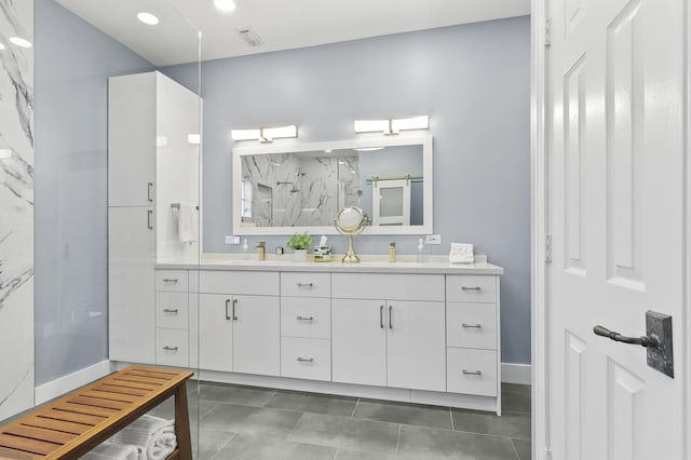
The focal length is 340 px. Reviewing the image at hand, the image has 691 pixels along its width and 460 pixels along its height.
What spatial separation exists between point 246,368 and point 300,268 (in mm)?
851

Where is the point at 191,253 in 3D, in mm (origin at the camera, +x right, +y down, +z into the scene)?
(-980, 148, 2195)

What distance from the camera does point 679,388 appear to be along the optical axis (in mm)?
595

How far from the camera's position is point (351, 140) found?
2.91 metres

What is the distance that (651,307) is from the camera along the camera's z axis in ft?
2.25

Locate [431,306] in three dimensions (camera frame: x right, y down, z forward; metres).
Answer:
(0.55, 0.49, 2.22)

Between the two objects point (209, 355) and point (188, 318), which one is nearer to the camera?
point (188, 318)

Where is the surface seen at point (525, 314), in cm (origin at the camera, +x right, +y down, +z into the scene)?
(137, 64, 262)

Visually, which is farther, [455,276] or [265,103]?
[265,103]

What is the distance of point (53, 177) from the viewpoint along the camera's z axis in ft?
4.44

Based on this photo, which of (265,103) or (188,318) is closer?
(188,318)

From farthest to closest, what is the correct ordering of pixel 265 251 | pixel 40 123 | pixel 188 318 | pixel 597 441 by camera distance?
1. pixel 265 251
2. pixel 188 318
3. pixel 40 123
4. pixel 597 441

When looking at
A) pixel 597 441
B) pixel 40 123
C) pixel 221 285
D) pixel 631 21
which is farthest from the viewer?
pixel 221 285

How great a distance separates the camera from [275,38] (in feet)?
9.45

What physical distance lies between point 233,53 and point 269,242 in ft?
5.70

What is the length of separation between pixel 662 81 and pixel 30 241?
189cm

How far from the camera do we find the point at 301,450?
1.77 metres

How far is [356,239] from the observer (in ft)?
9.52

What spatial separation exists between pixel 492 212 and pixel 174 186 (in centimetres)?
227

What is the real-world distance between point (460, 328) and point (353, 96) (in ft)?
6.61

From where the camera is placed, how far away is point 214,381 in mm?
2617

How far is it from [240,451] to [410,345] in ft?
3.74

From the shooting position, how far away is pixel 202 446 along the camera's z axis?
1811mm
